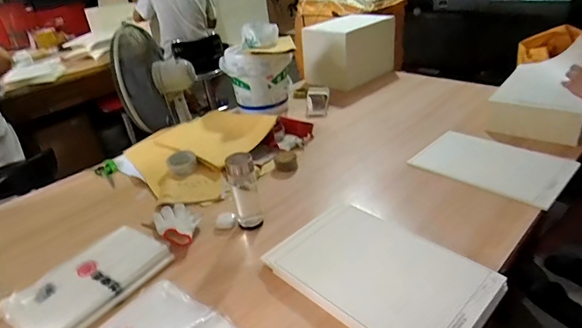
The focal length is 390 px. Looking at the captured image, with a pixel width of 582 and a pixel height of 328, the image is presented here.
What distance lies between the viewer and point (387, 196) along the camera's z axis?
3.550ft

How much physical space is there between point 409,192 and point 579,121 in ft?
1.50

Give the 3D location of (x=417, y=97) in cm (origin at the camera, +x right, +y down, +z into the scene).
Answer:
(50.9, -26.8, 155.9)

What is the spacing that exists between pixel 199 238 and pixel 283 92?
76.1cm

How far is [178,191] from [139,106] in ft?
1.90

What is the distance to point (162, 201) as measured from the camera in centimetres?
109.3

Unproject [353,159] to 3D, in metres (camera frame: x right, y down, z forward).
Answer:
(0.182, -0.014, 1.137)

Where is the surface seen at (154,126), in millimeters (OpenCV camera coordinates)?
(-549, -151, 1572)

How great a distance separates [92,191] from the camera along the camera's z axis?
1.19 metres

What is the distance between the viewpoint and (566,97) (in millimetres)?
1112

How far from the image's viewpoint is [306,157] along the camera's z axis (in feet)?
3.86

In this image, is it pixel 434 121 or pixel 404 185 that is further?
pixel 434 121

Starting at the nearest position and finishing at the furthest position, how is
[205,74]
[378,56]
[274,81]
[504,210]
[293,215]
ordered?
[504,210] → [293,215] → [274,81] → [378,56] → [205,74]

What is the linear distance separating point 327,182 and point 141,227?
52.7cm

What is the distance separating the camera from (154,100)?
1535 millimetres

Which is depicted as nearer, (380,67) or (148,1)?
(380,67)

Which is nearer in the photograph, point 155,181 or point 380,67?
point 155,181

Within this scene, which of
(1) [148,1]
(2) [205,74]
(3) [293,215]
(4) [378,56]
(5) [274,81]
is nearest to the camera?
(3) [293,215]

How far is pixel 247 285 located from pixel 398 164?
0.55 meters

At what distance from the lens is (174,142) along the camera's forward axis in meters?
1.38

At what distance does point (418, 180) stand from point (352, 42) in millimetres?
742

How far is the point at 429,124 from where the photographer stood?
156.2cm

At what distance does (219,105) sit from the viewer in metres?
2.90
